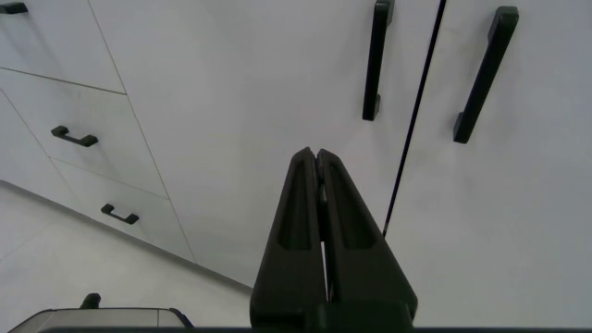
the spot at (124, 67) depth from viewpoint: 0.41 m
camera range to the spot at (454, 31): 0.22 m
depth of the spot at (233, 248): 0.58 m
the spot at (434, 159)–the spot at (251, 52) distance: 0.21 m
point-to-point distance the spot at (233, 248)–the spot at (435, 95): 0.46 m
